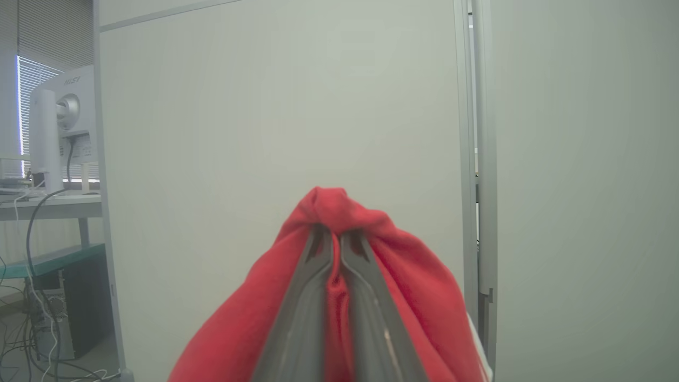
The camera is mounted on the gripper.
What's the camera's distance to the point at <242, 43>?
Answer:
25.7 in
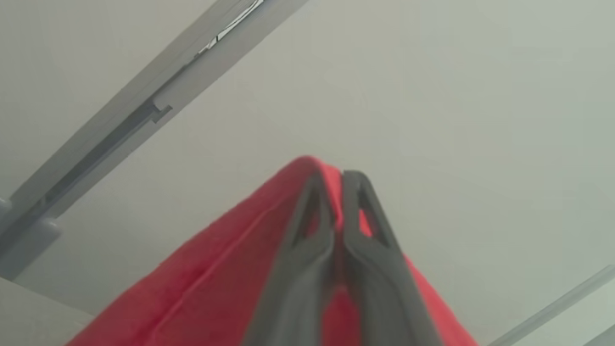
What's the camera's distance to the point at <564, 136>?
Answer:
28.4 in
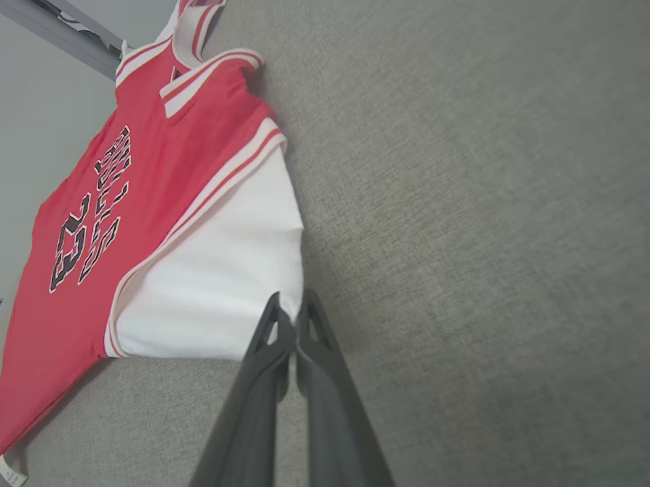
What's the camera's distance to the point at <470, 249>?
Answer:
4.0 in
